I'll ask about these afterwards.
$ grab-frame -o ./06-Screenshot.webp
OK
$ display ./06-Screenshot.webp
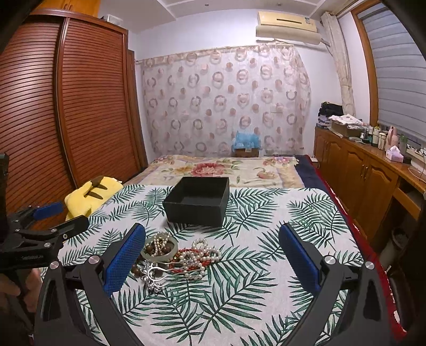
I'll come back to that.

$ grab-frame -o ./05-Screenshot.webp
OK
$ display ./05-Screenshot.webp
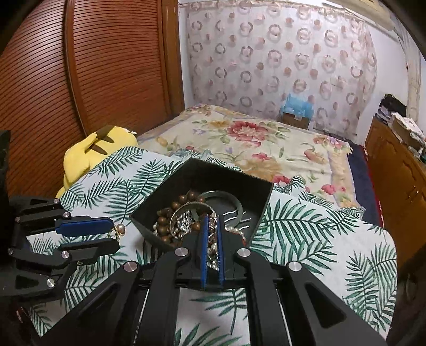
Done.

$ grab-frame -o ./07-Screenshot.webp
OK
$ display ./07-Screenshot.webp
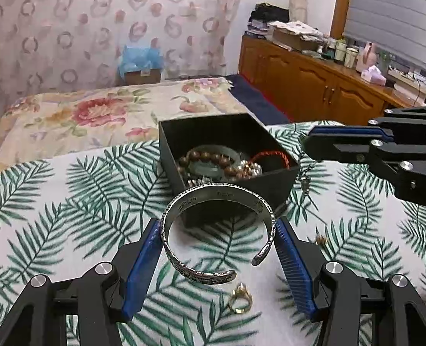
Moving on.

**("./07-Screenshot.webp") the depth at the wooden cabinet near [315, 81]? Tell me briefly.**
Somewhere near 1.44 metres.

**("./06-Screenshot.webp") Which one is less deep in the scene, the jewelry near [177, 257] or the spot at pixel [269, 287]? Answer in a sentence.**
The nearer one is the spot at pixel [269, 287].

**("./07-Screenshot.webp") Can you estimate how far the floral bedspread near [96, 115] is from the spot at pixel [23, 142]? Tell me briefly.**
Around 0.37 metres, point to point.

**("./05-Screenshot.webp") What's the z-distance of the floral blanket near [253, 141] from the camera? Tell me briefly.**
Looks like 0.95 metres.

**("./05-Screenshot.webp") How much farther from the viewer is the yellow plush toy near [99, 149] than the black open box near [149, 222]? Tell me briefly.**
0.36 metres more distance.

